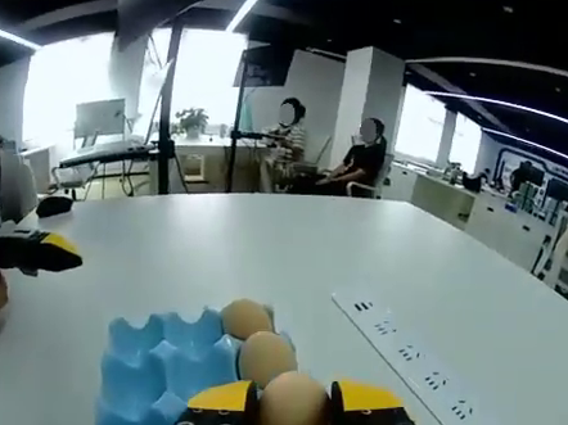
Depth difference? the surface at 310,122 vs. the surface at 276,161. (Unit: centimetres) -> 210
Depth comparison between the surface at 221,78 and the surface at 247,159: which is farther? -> surface at 221,78
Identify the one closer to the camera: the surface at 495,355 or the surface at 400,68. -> surface at 495,355
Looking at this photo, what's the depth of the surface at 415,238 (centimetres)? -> 58
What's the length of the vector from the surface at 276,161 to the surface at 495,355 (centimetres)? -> 221
